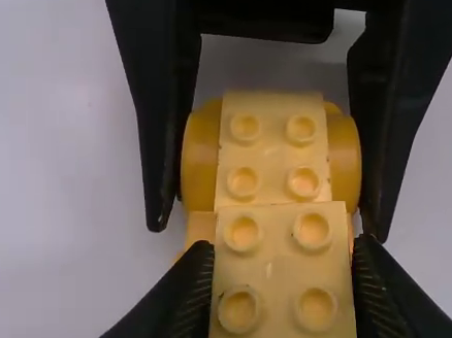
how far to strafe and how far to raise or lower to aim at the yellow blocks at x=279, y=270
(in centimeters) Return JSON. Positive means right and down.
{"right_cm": -0.1, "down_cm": 0.4}
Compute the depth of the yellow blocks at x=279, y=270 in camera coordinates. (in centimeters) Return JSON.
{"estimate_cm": 9.7}
